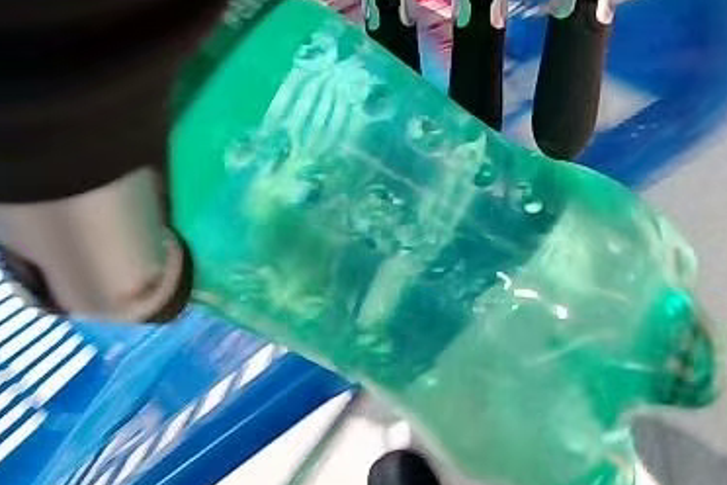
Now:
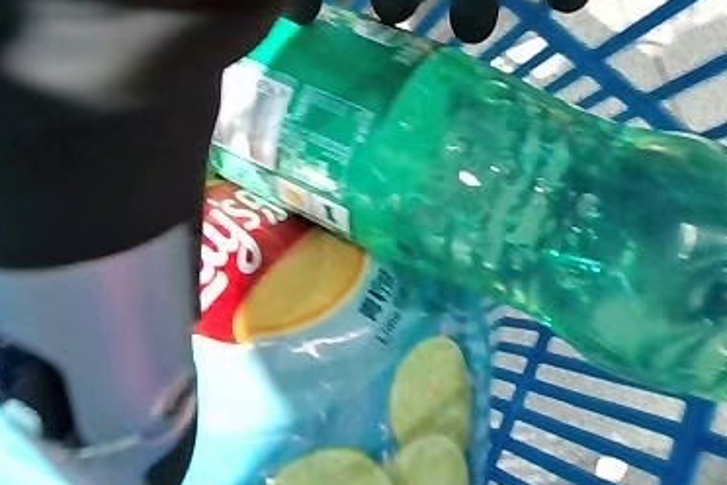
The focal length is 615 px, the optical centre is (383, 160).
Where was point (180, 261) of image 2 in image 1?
moved
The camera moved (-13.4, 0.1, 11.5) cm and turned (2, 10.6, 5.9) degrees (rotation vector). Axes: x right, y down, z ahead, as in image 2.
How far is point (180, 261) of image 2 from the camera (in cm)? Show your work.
In image 1: it moved, so can't triangulate
Depth by eye ≈ 6.8 cm
